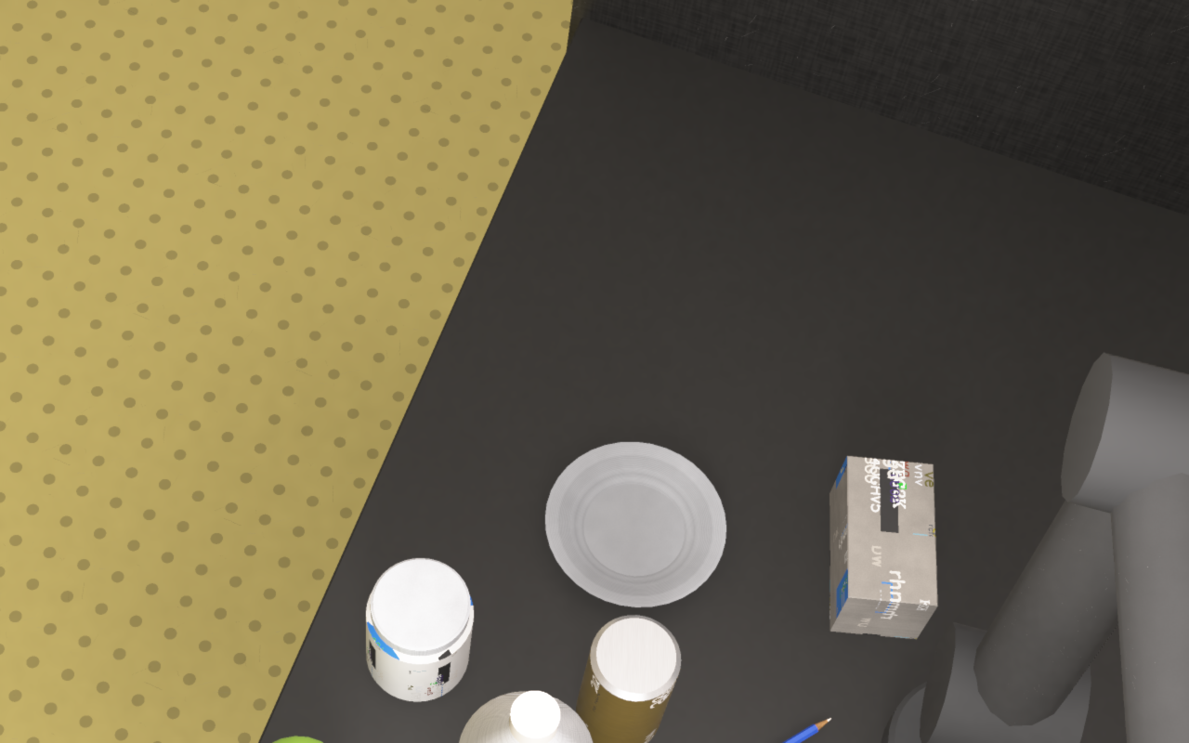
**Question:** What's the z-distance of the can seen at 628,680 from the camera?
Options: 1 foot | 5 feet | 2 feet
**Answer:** 5 feet

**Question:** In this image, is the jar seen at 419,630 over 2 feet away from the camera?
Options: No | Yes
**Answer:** Yes

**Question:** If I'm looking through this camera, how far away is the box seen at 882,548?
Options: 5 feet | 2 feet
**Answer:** 5 feet

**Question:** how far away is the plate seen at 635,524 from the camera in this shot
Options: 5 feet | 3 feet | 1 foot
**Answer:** 5 feet

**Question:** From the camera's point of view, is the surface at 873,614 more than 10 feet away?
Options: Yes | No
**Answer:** No

